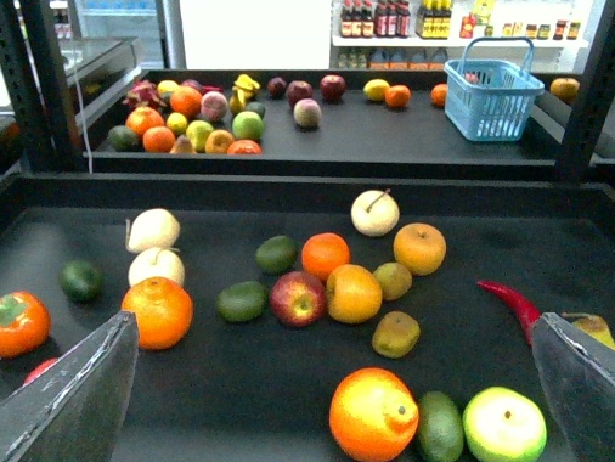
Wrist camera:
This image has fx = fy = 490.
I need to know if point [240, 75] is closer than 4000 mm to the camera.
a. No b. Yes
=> b
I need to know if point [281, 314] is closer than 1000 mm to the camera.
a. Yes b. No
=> a
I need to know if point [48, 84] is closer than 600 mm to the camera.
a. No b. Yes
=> a
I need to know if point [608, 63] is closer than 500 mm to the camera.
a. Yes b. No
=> b
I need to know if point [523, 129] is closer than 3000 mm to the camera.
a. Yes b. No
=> a
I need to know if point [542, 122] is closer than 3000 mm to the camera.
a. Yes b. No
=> a
